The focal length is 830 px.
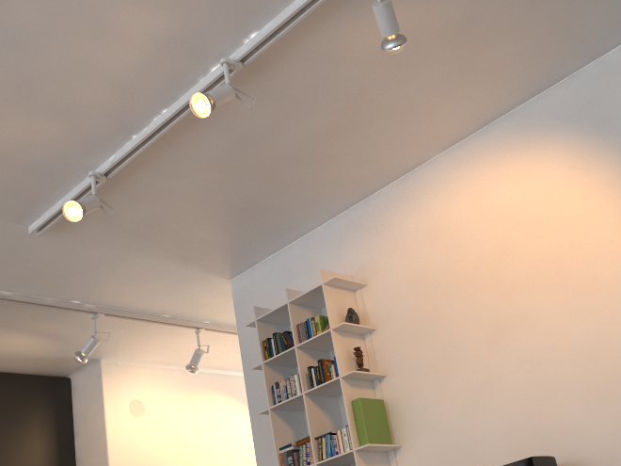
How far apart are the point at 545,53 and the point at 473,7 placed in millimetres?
474

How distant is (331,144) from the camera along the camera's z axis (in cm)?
358

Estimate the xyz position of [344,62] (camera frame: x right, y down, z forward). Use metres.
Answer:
(0.13, -0.62, 3.08)

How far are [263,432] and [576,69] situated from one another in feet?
7.63

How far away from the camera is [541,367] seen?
3223mm

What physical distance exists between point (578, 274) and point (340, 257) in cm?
129

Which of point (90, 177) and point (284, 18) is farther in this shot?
point (90, 177)

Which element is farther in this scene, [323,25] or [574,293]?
[574,293]

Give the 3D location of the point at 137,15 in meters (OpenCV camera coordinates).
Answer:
(-0.55, -0.69, 2.70)

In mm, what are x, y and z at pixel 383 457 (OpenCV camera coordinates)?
(322, 995, 3629)

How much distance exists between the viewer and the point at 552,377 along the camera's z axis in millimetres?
3181

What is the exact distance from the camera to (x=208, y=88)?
3.08m

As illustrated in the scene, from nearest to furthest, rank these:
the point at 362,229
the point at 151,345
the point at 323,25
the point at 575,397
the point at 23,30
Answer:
1. the point at 23,30
2. the point at 323,25
3. the point at 575,397
4. the point at 362,229
5. the point at 151,345

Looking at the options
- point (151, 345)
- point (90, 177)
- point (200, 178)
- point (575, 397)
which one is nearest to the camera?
point (575, 397)

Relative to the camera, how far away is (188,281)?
15.1 ft

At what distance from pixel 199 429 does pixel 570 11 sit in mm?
3935

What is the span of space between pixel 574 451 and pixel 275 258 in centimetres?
197

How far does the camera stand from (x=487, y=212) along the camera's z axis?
3557 mm

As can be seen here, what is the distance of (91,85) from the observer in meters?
2.97

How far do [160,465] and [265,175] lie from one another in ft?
8.59

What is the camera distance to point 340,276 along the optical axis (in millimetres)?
3974

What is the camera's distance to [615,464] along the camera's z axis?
2.93 meters

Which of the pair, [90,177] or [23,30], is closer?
[23,30]
